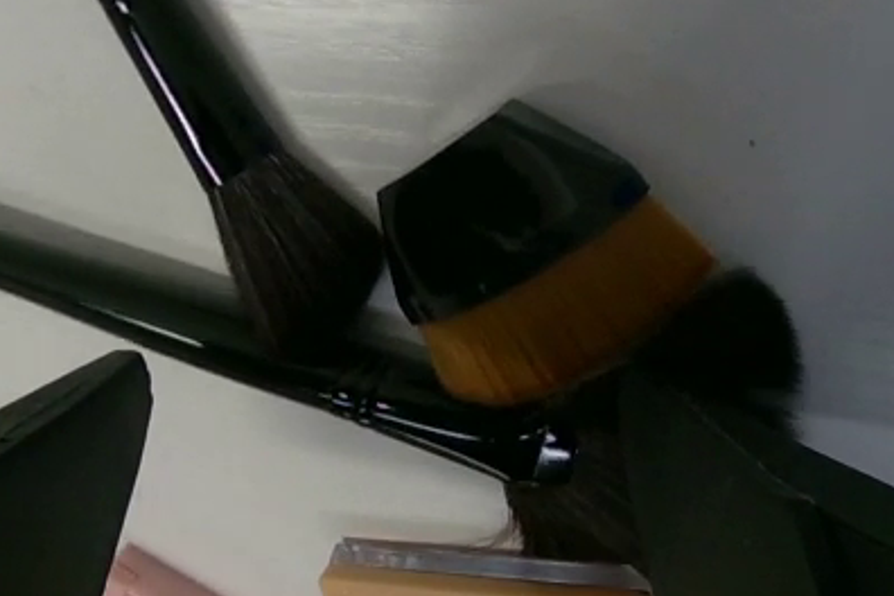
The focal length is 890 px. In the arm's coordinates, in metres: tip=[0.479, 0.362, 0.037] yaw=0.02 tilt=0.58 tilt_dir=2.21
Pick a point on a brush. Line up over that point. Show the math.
Brush: at (538, 256)
Going straight down, the gripper lands at: (408, 339)
Gap right in the picture ≈ 0.027 m
Gap up in the picture ≈ 0.027 m
Picture right, in the arm's axes = (cos(yaw), sin(yaw)) = (cos(0.02), sin(0.02)) = (1.000, 0.020)
Picture up, in the arm's axes = (-sin(yaw), cos(yaw)) = (-0.020, 1.000)
Move = gap right · picture right + gap up · picture up = 0.027 · (1.000, 0.020) + 0.027 · (-0.020, 1.000) = (0.026, 0.028) m
New position = tip + move = (0.479, 0.362) + (0.026, 0.028) = (0.505, 0.390) m
Distance to move = √(0.026² + 0.028²) = 0.038 m
Lined up before moving (within 0.02 m)? 0.038 ≥ 0.02, so no
